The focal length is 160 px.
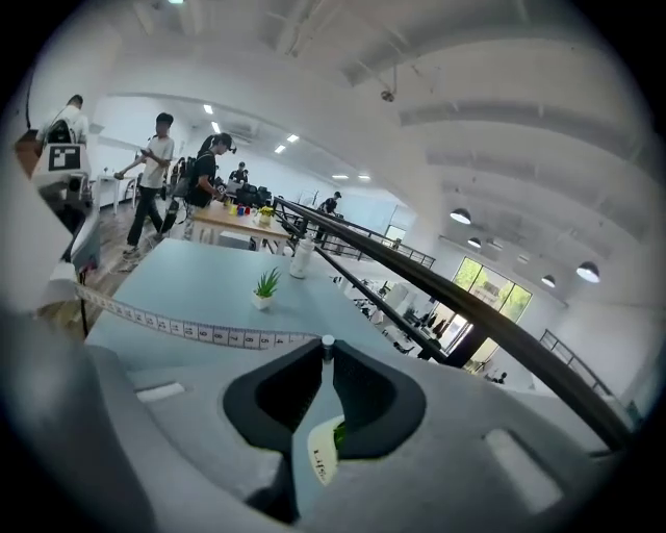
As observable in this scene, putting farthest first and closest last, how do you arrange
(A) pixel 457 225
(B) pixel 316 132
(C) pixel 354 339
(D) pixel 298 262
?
1. (A) pixel 457 225
2. (B) pixel 316 132
3. (D) pixel 298 262
4. (C) pixel 354 339

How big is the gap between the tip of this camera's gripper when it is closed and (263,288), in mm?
355

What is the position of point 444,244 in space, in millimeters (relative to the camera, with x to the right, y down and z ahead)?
(4418, -754, 5221)

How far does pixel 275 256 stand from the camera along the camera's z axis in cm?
82.4

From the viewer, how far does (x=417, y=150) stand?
3.205 m

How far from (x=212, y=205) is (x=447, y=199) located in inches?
237.04

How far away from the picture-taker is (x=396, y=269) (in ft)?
1.991

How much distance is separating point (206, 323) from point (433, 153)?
15.820ft

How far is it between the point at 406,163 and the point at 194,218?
4.318 metres

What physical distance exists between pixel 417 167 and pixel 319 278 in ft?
14.632

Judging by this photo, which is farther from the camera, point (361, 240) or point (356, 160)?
point (356, 160)

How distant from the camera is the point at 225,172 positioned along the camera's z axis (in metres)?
4.039

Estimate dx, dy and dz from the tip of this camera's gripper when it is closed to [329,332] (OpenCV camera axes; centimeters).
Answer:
(0.7, 15.1, 33.7)

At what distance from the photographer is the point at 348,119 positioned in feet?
7.623

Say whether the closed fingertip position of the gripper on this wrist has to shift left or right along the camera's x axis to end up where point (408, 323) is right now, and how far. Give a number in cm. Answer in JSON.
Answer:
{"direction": "right", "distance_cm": 32.1}

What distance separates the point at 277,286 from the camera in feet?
1.862

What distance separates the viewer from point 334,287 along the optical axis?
28.91 inches

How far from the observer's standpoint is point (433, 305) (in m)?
5.222

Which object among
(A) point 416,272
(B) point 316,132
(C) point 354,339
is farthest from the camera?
(B) point 316,132

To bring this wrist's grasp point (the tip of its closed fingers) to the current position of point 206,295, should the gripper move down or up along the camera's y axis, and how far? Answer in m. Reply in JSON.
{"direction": "down", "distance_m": 0.037}

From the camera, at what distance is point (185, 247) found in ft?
1.780

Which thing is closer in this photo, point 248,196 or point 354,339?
point 354,339

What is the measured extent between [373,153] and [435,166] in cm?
196.0

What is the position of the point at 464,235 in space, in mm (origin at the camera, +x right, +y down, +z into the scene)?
(4910, -1018, 4646)

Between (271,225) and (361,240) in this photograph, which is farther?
(271,225)

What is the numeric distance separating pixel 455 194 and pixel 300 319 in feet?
18.338

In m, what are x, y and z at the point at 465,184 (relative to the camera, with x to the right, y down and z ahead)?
(3.654, -2.122, 3.177)
